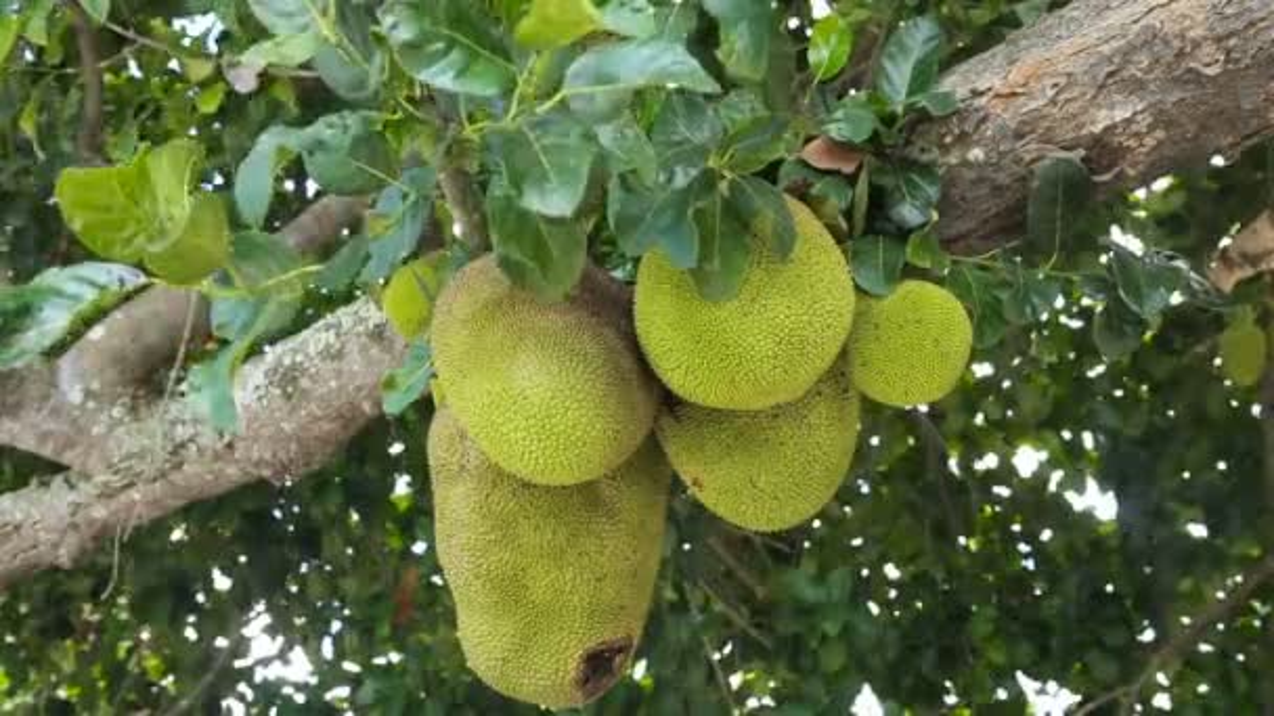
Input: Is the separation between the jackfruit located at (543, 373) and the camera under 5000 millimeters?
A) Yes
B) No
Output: A
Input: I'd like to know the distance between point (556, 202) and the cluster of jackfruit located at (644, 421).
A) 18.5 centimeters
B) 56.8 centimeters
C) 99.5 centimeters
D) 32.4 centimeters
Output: B
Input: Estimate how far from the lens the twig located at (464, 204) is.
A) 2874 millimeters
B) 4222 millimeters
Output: A
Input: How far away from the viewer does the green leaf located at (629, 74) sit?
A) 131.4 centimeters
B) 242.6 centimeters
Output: B
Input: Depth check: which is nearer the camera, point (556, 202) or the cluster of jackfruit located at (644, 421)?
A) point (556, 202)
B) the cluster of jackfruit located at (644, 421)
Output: A
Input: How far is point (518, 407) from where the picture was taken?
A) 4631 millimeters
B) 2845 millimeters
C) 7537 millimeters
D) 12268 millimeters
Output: B
